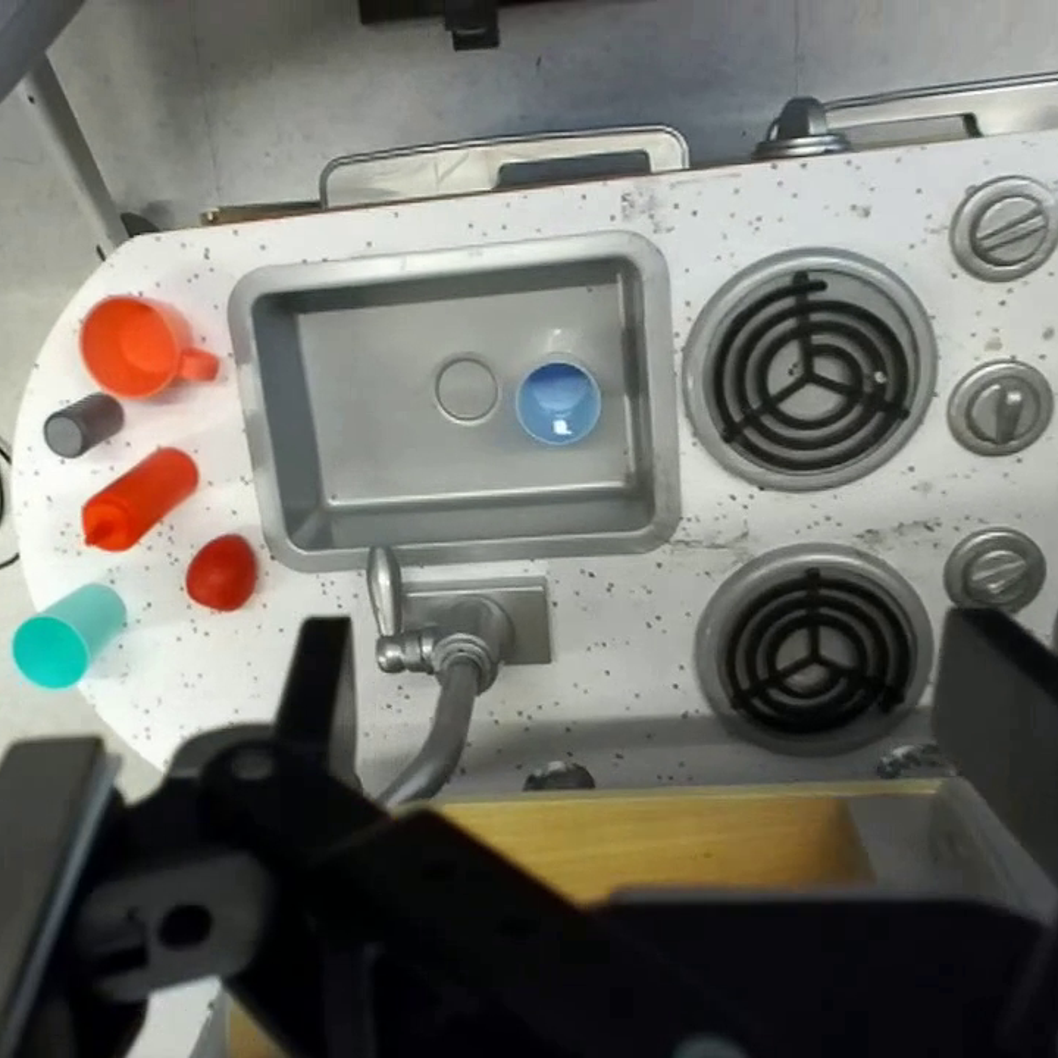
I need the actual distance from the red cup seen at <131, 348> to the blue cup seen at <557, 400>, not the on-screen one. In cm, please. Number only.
24.0
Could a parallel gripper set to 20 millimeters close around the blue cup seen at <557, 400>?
no
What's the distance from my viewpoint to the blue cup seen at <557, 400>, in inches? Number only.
23.7
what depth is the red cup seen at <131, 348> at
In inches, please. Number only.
23.7
